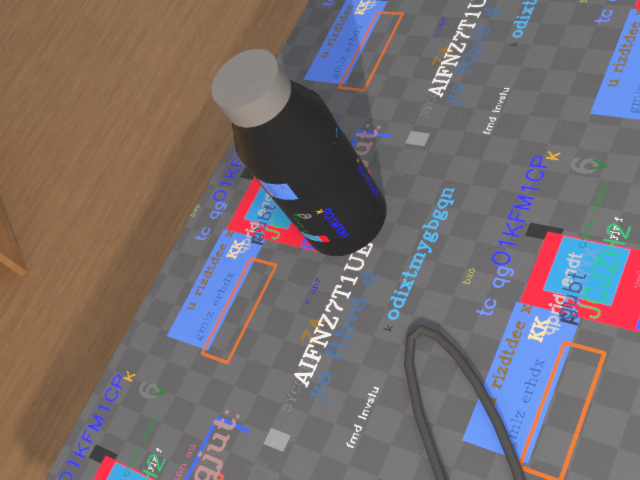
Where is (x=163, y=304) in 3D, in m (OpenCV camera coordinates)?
(-0.082, 0.034, 0.454)

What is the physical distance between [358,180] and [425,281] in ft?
0.183

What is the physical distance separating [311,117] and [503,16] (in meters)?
0.157

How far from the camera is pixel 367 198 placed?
0.405m

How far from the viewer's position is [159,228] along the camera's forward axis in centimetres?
163.8

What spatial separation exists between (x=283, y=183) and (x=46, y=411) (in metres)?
1.285

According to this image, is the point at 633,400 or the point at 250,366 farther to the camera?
the point at 250,366

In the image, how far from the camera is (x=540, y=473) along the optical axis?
0.334 metres

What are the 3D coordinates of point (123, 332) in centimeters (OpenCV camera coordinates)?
(-35.2, 16.6, 154.4)

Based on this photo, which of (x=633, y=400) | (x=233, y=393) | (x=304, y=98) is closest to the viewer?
(x=633, y=400)

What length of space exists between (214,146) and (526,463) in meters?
1.409

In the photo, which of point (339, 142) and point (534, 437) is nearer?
point (534, 437)

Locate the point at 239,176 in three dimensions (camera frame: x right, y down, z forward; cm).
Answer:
(-4.5, -3.5, 47.8)

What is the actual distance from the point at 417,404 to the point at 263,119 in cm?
13.5

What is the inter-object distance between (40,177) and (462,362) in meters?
1.644

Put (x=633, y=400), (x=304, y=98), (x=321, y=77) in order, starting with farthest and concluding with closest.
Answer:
1. (x=321, y=77)
2. (x=304, y=98)
3. (x=633, y=400)

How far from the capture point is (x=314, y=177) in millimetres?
372

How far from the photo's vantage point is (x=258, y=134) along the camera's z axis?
35.5cm

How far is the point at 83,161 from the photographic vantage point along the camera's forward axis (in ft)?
5.996

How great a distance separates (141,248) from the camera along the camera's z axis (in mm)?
1631

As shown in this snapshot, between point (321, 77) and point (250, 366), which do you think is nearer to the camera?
point (250, 366)

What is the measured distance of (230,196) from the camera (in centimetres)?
47.4

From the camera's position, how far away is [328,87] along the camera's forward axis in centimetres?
48.5
